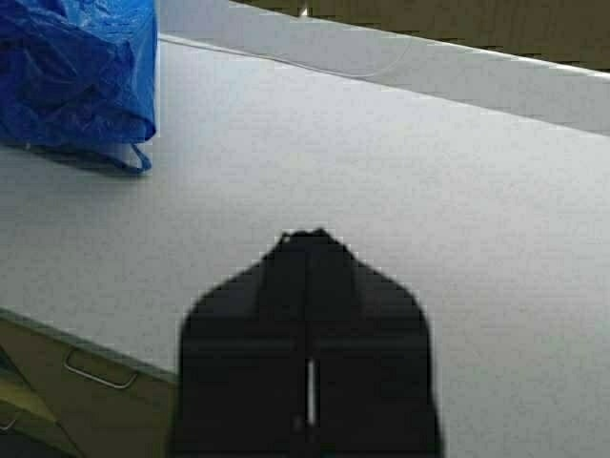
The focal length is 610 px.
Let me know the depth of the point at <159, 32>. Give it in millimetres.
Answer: Approximately 1031 millimeters.
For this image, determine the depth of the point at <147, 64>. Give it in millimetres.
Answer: Close to 778 millimeters.
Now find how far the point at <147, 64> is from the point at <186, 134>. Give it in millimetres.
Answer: The distance is about 123 millimeters.
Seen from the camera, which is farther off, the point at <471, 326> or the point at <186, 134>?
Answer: It's the point at <186, 134>.
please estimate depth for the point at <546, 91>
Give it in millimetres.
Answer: The camera is 840 millimeters from the point at <546, 91>.
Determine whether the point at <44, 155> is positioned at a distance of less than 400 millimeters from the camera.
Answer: No.
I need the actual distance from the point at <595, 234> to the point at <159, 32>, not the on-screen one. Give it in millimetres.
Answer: I'd say 750 millimeters.
